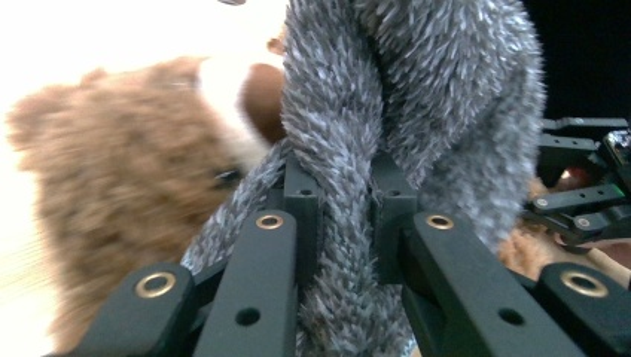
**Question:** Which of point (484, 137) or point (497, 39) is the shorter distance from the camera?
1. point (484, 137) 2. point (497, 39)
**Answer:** 2. point (497, 39)

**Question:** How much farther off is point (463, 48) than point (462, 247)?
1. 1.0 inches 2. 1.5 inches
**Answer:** 1. 1.0 inches

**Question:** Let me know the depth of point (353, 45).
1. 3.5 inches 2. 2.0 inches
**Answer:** 1. 3.5 inches

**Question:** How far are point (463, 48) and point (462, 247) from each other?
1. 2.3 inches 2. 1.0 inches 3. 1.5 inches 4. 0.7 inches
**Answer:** 1. 2.3 inches

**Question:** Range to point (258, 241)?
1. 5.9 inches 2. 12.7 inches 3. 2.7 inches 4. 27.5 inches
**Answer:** 3. 2.7 inches

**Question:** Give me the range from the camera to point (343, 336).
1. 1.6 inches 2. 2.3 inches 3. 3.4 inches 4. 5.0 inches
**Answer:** 3. 3.4 inches

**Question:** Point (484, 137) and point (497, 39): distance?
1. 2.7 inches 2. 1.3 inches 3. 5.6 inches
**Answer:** 2. 1.3 inches

